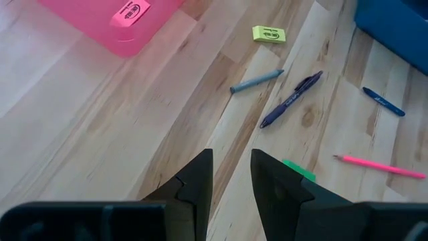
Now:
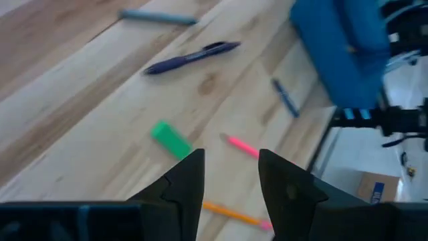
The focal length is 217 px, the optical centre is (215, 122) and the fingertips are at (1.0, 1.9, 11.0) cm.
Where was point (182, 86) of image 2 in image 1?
[289, 127]
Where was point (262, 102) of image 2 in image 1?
[360, 113]
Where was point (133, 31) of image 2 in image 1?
[243, 99]
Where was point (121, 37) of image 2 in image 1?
[237, 106]
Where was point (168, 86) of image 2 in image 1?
[279, 130]
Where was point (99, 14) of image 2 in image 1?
[219, 96]
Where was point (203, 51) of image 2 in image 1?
[296, 92]
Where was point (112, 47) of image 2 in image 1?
[233, 117]
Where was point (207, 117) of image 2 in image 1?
[317, 145]
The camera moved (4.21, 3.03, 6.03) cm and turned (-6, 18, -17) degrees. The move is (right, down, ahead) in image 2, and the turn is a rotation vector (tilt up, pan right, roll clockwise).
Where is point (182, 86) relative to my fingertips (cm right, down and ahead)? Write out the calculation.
Same point in image 1: (289, 127)
Lens distortion: small
Without the rotation = (289, 127) rotated by (6, -18, 17) degrees = (218, 115)
Shift in x = 218 - 182 = 36 px
Pixels from centre = 218 - 215 = 3 px
Depth = (focal length · move right - pixels from centre · move ahead) / shift = (217 · 4.21 - 3 · 6.03) / 36 = (913.57 - 18.09) / 36 = 895.48 / 36 = 24.9 cm
Right of the camera = (x - centre x) · depth / focal length = (182 - 215) · 24.9 / 217 = -3.8 cm
Down from the camera = (y - centre y) · depth / focal length = (86 - 122) · 24.9 / 217 = -4.1 cm
Offset = (right, down, depth) - fingertips = (-3.8, -4.1, 24.9) - (1.0, 1.9, 11.0) = (-4.8, -6.0, 13.9) cm
Between the fingers? no
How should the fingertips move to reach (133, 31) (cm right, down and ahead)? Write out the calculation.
Same point in image 1: (243, 99)
Lens distortion: small
Without the rotation = (243, 99) rotated by (6, -18, 17) degrees = (184, 75)
Shift in x = 184 - 133 = 51 px
Pixels from centre = 184 - 215 = -31 px
Depth = (focal length · move right - pixels from centre · move ahead) / shift = (217 · 4.21 - (-31) · 6.03) / 51 = (913.57 - (-186.93)) / 51 = 1100.5 / 51 = 21.6 cm
Right of the camera = (x - centre x) · depth / focal length = (133 - 215) · 21.6 / 217 = -8.2 cm
Down from the camera = (y - centre y) · depth / focal length = (31 - 122) · 21.6 / 217 = -9.1 cm
Offset = (right, down, depth) - fingertips = (-8.2, -9.1, 21.6) - (1.0, 1.9, 11.0) = (-9.2, -11.0, 10.6) cm
Between the fingers? no
